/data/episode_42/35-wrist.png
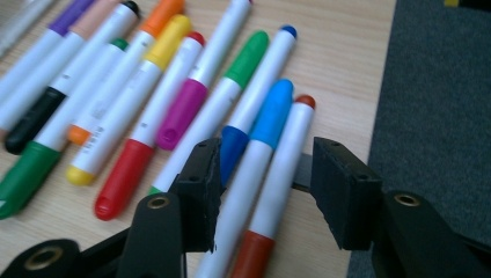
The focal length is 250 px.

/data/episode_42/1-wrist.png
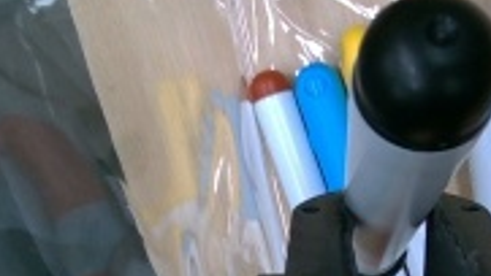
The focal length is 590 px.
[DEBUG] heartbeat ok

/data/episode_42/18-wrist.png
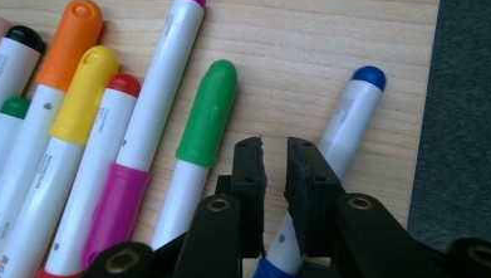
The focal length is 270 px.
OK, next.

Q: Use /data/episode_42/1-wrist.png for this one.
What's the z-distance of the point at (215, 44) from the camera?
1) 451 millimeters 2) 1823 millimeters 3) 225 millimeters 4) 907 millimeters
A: 3
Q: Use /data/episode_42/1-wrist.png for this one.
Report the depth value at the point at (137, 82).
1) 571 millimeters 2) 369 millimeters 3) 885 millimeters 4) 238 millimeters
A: 4
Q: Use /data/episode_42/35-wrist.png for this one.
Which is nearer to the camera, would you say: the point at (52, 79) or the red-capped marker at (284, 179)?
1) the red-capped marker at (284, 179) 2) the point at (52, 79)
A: 1
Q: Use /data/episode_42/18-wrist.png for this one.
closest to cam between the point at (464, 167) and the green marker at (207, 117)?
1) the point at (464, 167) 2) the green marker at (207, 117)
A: 2
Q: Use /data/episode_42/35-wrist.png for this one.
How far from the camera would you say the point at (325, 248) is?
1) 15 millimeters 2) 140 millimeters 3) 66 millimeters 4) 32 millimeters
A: 2
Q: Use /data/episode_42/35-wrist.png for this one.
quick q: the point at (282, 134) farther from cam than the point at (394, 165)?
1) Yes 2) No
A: 2
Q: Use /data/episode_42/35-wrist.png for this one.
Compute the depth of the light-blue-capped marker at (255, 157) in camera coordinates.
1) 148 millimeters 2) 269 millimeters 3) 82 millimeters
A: 1
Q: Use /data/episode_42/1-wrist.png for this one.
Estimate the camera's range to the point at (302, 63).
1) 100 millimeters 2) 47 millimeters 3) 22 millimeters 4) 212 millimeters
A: 4
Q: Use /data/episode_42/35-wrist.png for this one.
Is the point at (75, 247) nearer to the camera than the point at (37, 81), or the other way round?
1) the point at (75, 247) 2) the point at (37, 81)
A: 1
